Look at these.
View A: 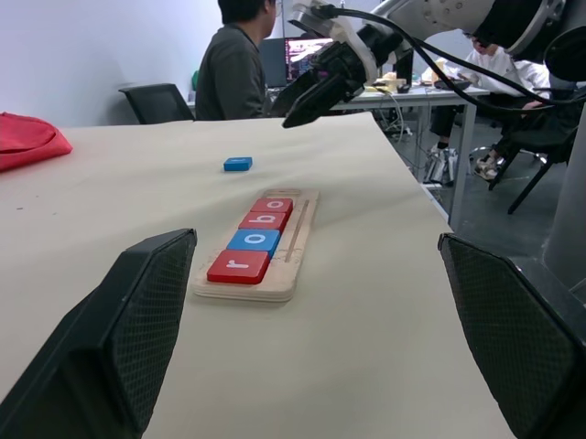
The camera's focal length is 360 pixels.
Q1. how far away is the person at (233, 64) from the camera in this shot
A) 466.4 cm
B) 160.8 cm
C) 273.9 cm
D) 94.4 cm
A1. D)

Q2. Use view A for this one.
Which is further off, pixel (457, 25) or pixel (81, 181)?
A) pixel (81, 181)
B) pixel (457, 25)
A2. A)

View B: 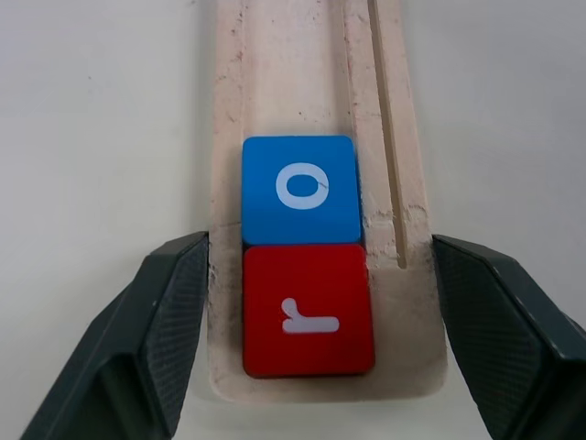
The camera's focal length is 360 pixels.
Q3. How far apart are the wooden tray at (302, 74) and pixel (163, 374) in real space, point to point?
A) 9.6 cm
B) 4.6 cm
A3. A)

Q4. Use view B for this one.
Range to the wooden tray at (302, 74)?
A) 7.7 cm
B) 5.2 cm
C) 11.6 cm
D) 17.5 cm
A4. C)

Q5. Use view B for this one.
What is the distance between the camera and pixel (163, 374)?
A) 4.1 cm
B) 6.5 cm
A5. B)

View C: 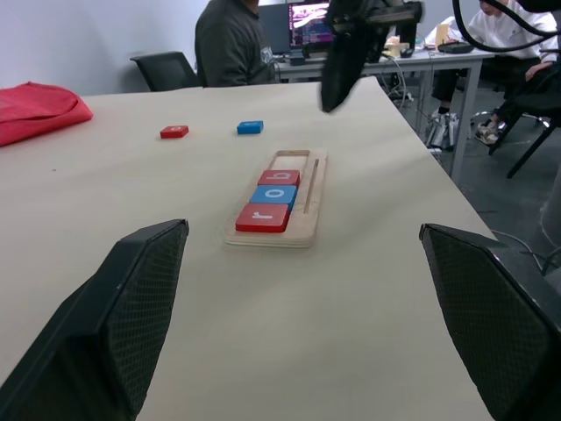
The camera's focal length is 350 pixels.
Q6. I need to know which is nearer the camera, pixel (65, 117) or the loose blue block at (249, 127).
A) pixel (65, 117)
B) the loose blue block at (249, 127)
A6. B)

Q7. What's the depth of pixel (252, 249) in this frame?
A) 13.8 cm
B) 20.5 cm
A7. B)

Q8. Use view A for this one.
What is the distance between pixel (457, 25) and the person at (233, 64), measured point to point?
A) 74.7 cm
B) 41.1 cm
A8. A)

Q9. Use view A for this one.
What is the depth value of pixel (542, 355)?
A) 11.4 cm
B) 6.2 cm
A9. B)

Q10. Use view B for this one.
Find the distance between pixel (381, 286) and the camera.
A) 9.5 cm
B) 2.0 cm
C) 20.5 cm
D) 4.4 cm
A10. A)

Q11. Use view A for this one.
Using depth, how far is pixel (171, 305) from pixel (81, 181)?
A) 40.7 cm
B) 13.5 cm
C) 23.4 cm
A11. A)

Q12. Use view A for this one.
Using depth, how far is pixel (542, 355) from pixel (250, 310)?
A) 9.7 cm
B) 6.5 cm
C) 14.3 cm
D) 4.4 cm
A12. C)

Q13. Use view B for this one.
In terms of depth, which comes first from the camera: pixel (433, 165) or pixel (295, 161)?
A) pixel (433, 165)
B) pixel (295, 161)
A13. B)

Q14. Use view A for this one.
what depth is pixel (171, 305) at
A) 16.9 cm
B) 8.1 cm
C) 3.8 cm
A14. B)

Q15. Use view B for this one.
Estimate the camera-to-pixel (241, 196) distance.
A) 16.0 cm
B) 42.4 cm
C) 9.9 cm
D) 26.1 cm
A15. C)

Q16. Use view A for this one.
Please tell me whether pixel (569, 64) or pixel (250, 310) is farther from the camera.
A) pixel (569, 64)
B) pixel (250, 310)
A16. A)

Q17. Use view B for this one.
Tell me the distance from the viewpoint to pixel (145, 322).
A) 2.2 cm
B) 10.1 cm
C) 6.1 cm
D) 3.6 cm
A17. C)

